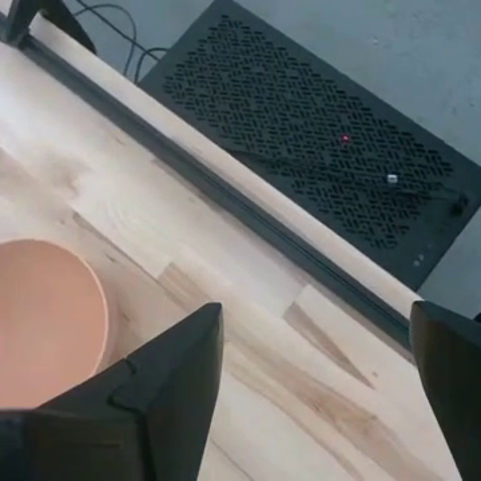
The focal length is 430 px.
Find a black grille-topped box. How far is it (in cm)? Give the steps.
Position in the image: (346, 155)
Edge pixels: (184, 34), (456, 235)
Size in the image = √((456 - 184)² + (235 - 34)²) = 338 px
Actual size ≈ 59.5 cm
Distance from the camera = focal length · actual size / size in the image = 430 · 59.5 / 338 = 75.7 cm
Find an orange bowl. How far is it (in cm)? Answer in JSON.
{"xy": [20, 326], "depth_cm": 42.0}
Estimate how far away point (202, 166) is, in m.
0.423
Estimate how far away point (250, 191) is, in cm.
43.2
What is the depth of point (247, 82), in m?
0.767
